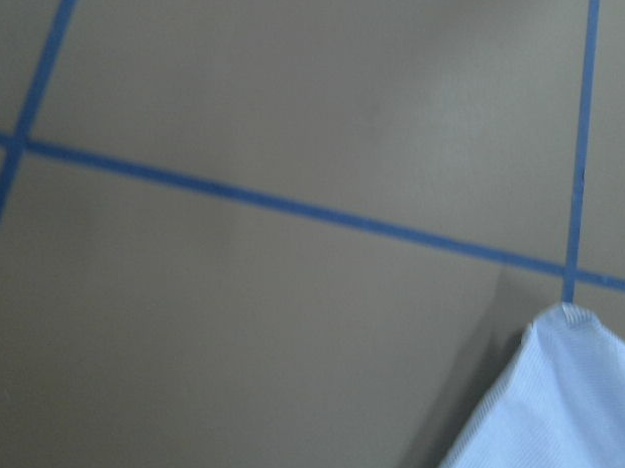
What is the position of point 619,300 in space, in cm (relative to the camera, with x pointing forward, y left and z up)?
(35.4, -23.2, -5.0)

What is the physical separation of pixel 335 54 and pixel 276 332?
0.664 ft

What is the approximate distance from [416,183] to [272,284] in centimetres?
12.7

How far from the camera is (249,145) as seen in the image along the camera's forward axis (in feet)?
1.052

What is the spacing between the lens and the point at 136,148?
0.306m

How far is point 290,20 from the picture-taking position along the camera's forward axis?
13.38 inches

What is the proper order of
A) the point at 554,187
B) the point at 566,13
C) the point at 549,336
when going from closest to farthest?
the point at 549,336, the point at 554,187, the point at 566,13

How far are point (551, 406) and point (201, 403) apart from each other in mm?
233

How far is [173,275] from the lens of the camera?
0.982 feet

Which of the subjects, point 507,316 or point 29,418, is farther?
point 507,316

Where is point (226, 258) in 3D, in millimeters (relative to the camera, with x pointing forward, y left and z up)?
(307, 56, -16)

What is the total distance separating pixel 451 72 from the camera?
357 millimetres

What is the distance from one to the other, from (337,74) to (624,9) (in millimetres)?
267

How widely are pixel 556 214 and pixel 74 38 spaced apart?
36.3cm

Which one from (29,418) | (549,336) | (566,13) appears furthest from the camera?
(566,13)

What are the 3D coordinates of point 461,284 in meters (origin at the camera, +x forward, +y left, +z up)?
(0.331, -0.105, -0.036)

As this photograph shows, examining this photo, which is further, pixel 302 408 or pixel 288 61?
pixel 288 61

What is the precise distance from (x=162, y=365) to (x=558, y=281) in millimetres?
284

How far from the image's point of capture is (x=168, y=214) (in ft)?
0.998

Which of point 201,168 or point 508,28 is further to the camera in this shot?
point 508,28

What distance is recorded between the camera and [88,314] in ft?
0.941

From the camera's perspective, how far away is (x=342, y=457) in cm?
30.3

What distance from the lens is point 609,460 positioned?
0.322 m
